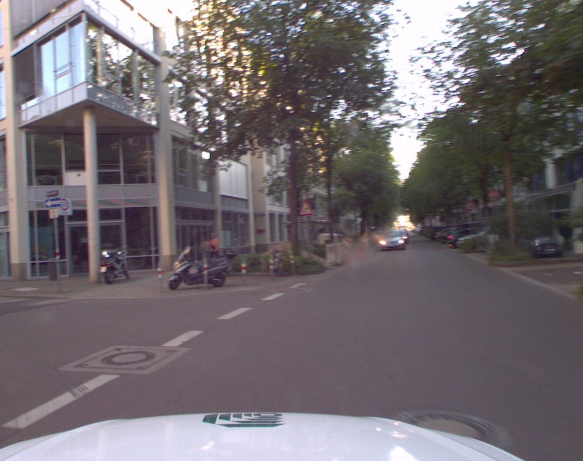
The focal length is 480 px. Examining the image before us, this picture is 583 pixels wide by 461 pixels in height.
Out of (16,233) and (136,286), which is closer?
(136,286)

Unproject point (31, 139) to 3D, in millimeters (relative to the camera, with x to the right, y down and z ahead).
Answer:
(-12060, -4143, 21059)

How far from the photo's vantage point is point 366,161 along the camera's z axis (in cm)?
4552

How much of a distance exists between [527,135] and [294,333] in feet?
57.1

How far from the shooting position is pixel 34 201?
65.2ft

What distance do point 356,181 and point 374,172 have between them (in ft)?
5.49

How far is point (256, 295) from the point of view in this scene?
12601mm

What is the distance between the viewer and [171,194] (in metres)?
22.2

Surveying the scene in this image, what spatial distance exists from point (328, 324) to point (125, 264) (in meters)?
12.6

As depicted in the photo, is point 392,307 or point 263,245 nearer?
point 392,307

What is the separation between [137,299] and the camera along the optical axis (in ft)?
41.8

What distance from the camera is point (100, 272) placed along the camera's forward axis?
57.7 ft

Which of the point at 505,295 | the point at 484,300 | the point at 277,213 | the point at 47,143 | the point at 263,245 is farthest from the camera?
the point at 277,213

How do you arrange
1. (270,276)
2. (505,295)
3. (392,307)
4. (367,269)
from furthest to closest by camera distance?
(367,269) > (270,276) > (505,295) > (392,307)

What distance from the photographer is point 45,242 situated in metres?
20.1

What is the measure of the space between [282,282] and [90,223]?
9766mm

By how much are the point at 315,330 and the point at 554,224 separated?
21.8 meters

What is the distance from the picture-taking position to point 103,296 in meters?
14.1

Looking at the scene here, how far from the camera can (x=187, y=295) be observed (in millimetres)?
13588

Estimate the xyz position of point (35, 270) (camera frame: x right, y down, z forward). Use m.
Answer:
(-11.24, 1.74, 19.91)

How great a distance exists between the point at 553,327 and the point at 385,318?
7.74 feet

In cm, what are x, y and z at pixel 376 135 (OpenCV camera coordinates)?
(419, -486, 2580)
